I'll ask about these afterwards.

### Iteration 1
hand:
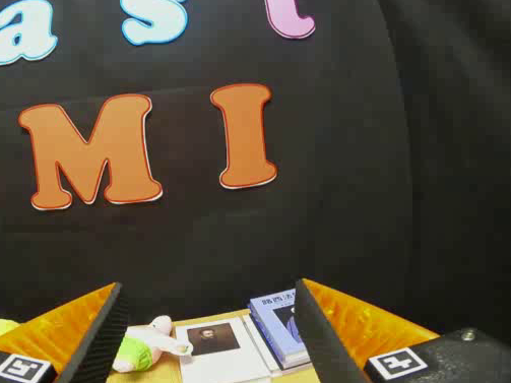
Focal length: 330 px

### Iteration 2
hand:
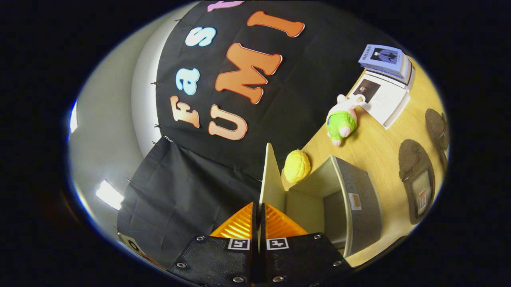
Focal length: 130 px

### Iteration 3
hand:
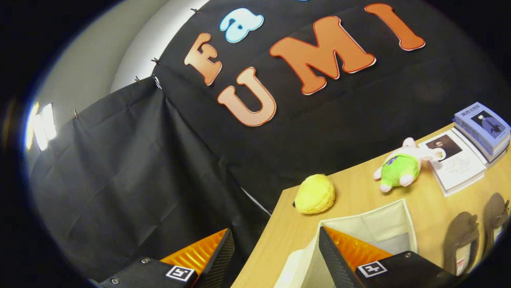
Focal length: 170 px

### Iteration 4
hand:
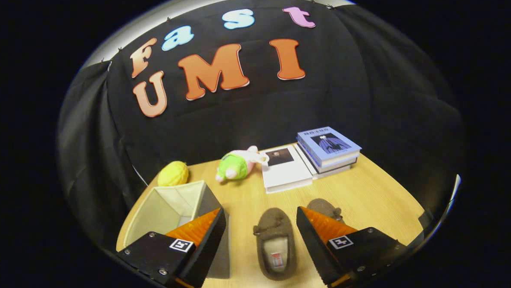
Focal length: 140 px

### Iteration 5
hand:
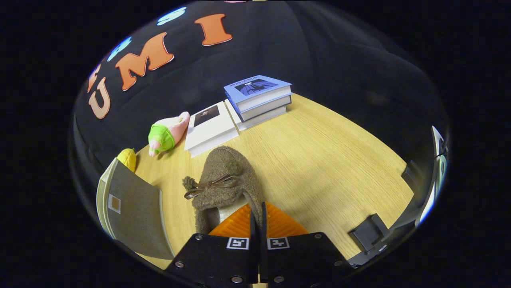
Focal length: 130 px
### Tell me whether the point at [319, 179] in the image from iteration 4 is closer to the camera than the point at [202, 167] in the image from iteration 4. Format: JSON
{"answer": true}

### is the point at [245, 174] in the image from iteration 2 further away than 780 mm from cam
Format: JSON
{"answer": true}

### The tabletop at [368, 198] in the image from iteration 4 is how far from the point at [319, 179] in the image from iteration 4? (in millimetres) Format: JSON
{"answer_mm": 186}

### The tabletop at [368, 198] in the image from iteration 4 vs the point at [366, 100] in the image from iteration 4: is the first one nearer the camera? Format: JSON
{"answer": true}

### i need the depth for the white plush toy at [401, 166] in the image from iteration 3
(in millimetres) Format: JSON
{"answer_mm": 334}

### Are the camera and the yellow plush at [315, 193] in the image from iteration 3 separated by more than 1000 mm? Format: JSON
{"answer": false}

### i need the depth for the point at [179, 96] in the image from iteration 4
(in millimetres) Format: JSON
{"answer_mm": 693}

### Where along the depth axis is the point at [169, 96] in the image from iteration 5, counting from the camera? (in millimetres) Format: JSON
{"answer_mm": 526}

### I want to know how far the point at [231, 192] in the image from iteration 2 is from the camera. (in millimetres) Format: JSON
{"answer_mm": 1088}

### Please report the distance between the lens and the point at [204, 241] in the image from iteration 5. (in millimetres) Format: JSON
{"answer_mm": 58}

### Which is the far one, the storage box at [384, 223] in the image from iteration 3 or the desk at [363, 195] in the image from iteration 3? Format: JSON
{"answer": "desk"}

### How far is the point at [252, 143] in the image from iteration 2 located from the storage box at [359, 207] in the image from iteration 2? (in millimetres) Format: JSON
{"answer_mm": 876}

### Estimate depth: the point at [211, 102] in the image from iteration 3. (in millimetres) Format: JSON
{"answer_mm": 973}

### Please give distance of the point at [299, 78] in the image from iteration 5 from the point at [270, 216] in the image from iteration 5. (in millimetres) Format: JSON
{"answer_mm": 858}

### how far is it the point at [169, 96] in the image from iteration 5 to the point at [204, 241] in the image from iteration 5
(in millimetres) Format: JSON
{"answer_mm": 755}

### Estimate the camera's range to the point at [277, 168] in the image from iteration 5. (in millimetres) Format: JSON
{"answer_mm": 249}

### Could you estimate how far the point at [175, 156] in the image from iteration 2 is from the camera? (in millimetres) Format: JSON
{"answer_mm": 1141}

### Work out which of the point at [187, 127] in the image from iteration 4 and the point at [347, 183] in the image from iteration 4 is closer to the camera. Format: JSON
{"answer": "point at [347, 183] in the image from iteration 4"}

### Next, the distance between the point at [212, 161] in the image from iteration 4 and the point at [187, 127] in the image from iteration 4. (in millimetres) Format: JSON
{"answer_mm": 277}

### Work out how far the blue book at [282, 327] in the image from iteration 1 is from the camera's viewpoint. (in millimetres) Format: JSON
{"answer_mm": 599}

